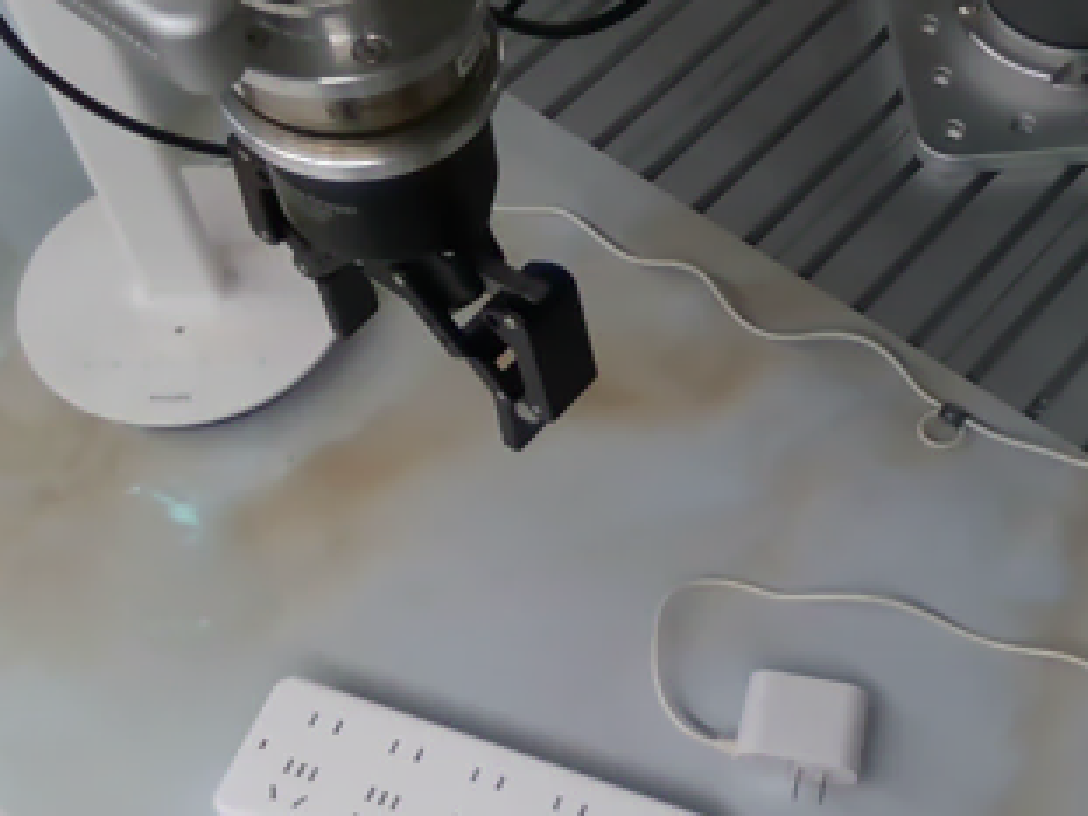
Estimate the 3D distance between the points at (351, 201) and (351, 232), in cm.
1.6
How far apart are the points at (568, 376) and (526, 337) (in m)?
0.038
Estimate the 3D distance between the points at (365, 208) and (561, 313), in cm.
7.8
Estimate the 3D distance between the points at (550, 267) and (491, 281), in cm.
2.2
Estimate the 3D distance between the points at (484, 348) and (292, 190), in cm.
9.2
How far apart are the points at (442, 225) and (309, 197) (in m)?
0.043
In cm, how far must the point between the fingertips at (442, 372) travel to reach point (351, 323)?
4.4
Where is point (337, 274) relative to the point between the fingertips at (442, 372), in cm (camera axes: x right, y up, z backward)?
-3.8, 3.7, 1.7
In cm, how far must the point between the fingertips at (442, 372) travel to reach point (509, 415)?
5.7
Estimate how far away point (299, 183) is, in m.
0.510
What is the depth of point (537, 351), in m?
0.553
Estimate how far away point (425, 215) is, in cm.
52.1
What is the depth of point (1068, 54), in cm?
99.5
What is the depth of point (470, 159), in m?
0.521
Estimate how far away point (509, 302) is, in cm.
53.6
